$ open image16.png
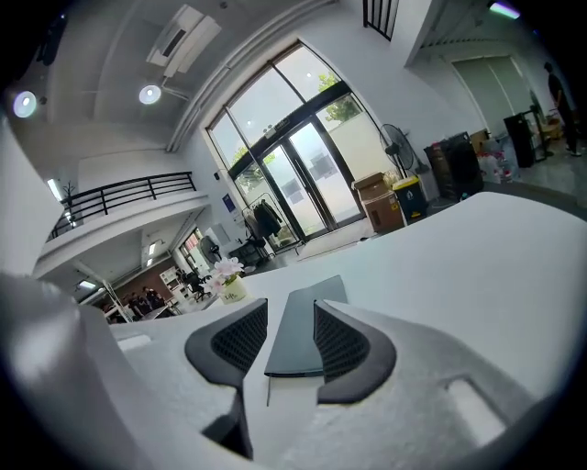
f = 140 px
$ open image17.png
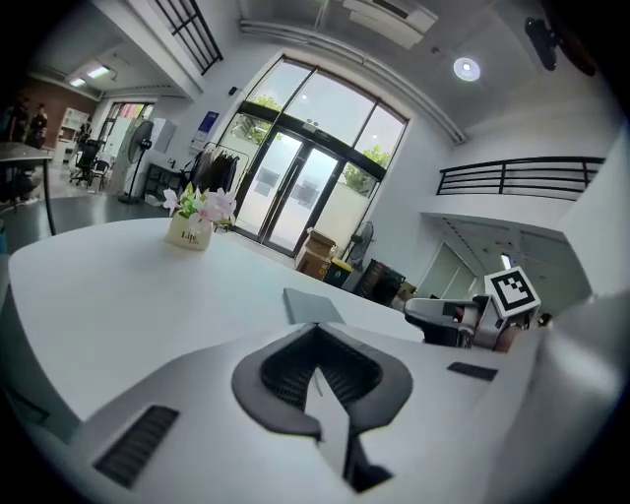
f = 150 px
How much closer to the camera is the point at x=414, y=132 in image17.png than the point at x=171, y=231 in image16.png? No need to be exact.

1.7 m

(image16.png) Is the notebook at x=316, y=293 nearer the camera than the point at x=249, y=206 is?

Yes

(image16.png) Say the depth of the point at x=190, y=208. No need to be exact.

3.3 m

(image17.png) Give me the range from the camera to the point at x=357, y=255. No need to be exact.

2.9 m

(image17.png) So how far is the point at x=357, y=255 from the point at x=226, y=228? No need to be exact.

2.7 m

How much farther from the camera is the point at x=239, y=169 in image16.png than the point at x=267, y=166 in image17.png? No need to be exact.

0.7 m

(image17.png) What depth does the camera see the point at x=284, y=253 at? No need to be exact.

3.2 m

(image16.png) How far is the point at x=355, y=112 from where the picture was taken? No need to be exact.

2.1 m

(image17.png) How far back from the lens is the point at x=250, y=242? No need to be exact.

2.9 m

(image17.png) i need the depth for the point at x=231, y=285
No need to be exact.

0.3 m

